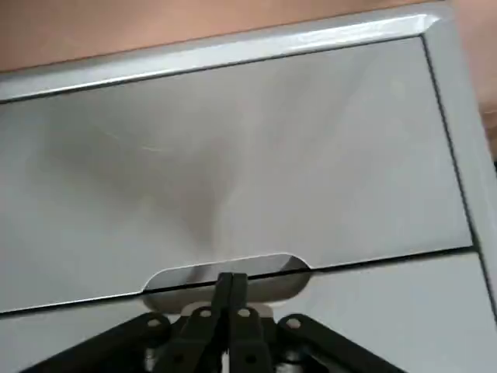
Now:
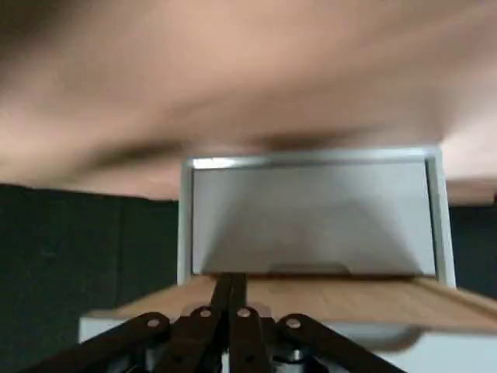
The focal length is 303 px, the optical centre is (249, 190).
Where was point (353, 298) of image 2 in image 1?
out of view
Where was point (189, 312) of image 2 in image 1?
on the gripper
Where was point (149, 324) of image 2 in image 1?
on the gripper
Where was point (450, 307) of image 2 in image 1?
out of view
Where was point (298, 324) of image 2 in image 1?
on the gripper
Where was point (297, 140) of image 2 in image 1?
out of view
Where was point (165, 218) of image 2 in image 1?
hidden
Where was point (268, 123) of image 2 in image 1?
out of view
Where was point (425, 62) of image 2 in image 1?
out of view
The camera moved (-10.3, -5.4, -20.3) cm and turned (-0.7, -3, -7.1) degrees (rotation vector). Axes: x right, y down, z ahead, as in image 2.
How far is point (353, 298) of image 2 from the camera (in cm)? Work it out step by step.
Match in image 1: out of view, so can't triangulate
Depth ≈ 27.3 cm
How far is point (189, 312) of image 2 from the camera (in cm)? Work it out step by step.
Match in image 1: it moves with the camera, so can't triangulate
Depth ≈ 10.9 cm
